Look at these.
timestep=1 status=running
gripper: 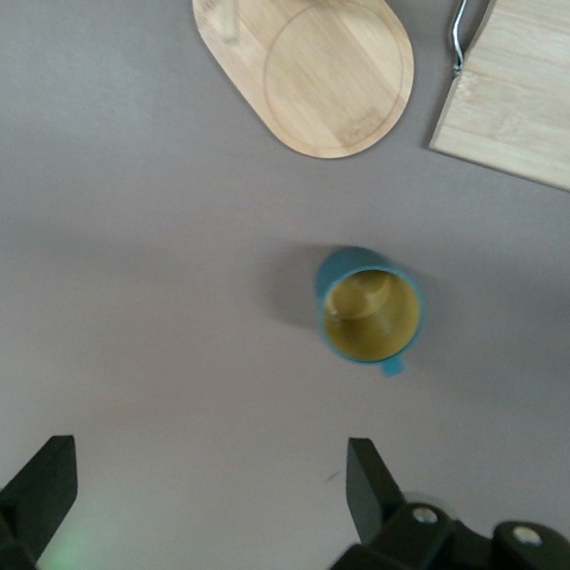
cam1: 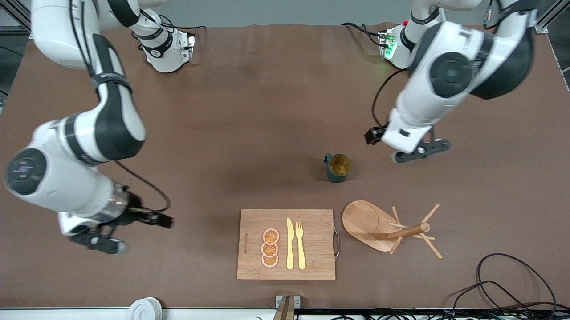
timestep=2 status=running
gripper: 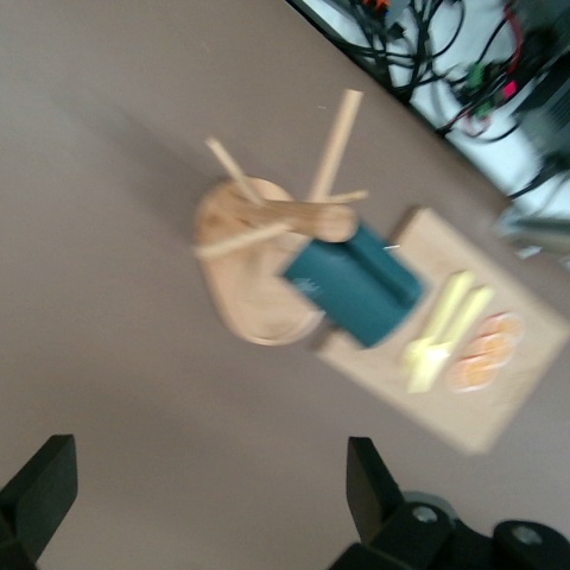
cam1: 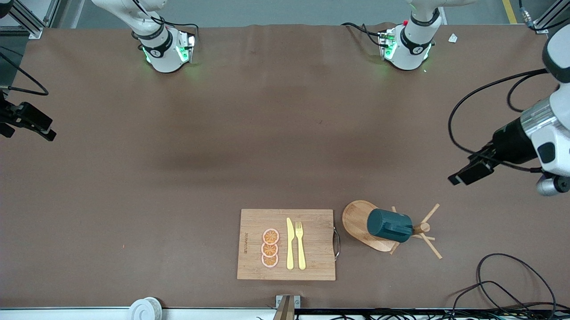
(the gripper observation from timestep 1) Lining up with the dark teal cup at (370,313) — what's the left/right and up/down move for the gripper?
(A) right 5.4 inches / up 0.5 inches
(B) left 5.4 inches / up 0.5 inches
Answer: A
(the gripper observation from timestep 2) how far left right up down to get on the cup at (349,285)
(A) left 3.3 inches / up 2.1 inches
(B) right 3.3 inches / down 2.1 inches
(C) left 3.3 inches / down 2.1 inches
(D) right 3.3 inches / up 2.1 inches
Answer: D
